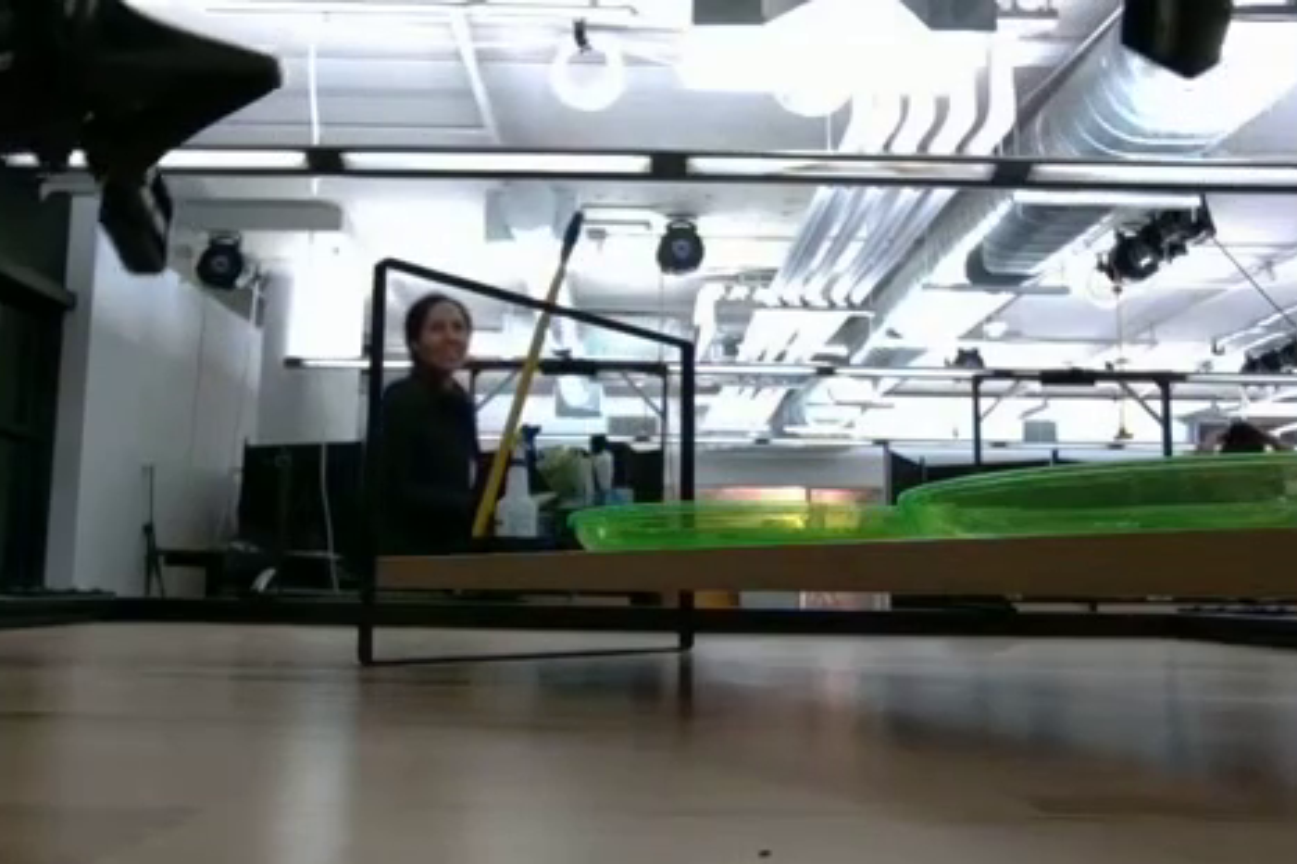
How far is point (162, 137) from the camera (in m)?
0.396
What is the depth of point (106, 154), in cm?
40.2
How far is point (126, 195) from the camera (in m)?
0.440
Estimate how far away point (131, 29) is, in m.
0.385
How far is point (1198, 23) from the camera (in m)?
0.420
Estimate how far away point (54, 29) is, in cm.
36.4
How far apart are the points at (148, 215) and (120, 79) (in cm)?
9.5
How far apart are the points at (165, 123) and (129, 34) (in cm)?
3.8
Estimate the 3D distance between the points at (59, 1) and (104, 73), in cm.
3.1
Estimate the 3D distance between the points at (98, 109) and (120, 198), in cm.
5.3
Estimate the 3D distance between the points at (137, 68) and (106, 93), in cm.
1.6
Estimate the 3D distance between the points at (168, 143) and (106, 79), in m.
0.036
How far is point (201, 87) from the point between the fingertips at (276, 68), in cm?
3.4
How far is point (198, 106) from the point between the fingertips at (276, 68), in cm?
3.8
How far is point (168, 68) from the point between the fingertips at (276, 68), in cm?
4.6
